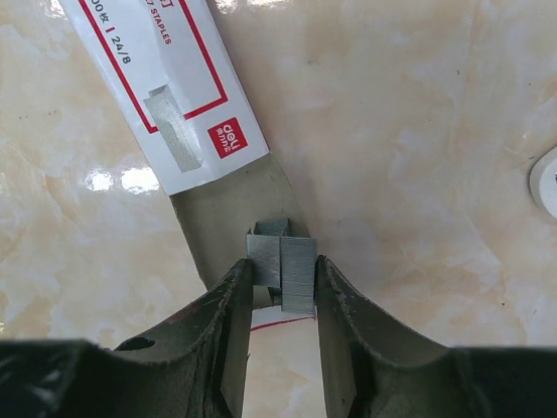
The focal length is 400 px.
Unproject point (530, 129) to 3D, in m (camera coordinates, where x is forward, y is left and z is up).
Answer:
(0.139, -0.092, 0.029)

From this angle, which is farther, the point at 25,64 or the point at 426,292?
the point at 426,292

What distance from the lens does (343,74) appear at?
5.22 inches

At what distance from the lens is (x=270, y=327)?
172 millimetres

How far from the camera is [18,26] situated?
12.8 cm

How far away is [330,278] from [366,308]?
24mm

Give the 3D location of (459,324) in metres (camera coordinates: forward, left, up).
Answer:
(0.172, -0.081, -0.052)

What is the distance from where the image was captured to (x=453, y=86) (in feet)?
0.439

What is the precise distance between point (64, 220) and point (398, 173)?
0.127m

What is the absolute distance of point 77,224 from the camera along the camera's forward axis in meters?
0.153

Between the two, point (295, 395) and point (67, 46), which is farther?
point (295, 395)

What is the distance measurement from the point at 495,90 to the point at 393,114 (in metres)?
0.036

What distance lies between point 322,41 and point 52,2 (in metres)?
0.085

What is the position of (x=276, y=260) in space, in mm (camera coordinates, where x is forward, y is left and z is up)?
(148, 1, -19)

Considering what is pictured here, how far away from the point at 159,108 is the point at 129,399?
10.2 cm

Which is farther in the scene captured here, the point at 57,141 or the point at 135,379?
the point at 57,141

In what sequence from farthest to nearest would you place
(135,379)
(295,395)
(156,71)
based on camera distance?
(295,395)
(156,71)
(135,379)

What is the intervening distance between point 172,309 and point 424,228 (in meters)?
0.109

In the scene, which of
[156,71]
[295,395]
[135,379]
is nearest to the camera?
[135,379]

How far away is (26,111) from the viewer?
0.138 m

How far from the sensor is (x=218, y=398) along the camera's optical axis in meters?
0.073

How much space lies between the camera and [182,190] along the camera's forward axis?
0.138m

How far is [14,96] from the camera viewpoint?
13.6 centimetres
